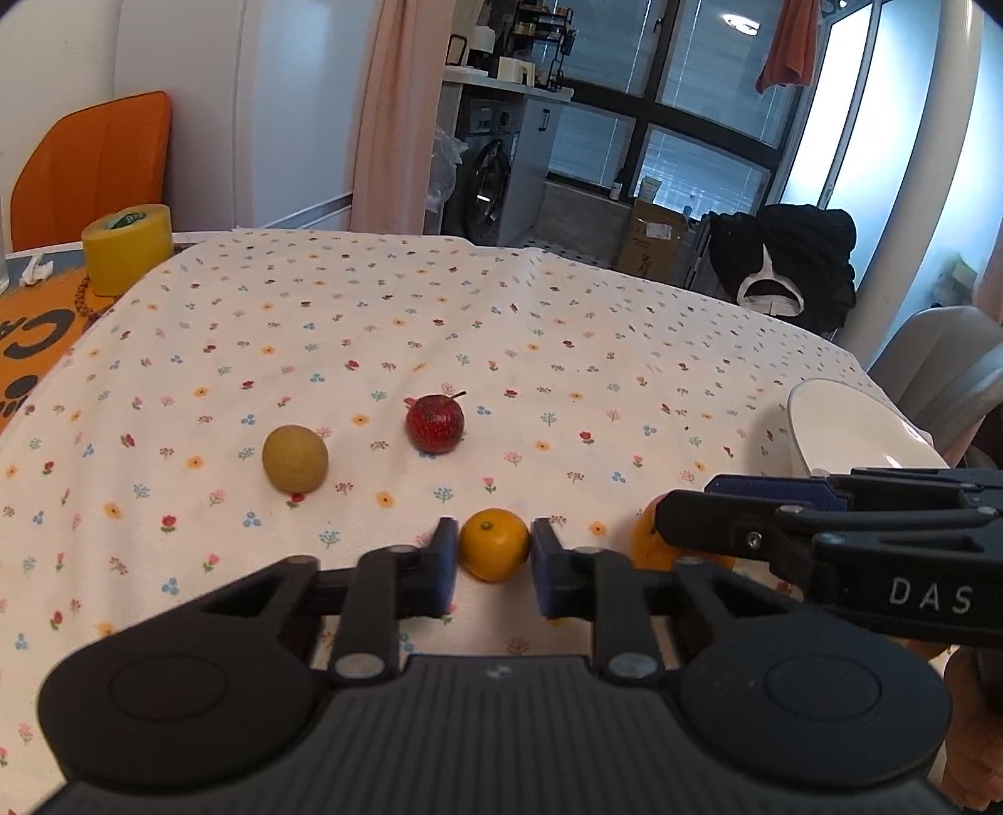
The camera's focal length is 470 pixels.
(1) Looking at a transparency of this image from its reverse side, is the white plate near (840, 428) to the left or right?
Solution: Left
(2) With columns numbered from the left edge, is the column shift that would bring the white plate near (840, 428) to the centre positive or negative?
Solution: Negative
